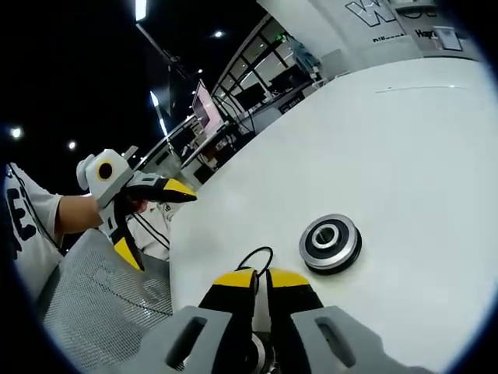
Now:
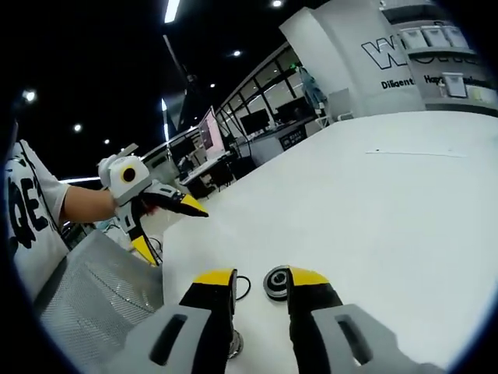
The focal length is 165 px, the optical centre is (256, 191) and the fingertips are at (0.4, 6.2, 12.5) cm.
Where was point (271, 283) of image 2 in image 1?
[311, 244]
